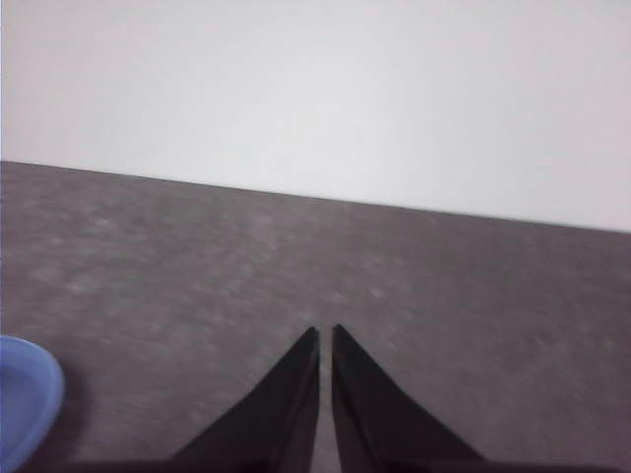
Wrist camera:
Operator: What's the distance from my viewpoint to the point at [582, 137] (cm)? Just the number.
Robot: 63.8
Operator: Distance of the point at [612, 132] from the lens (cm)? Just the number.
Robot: 62.6
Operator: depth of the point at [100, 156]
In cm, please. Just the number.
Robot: 85.9
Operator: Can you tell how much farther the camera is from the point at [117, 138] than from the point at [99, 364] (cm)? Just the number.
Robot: 44.9
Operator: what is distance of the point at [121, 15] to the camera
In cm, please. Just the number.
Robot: 72.9
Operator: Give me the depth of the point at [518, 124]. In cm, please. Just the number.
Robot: 65.2
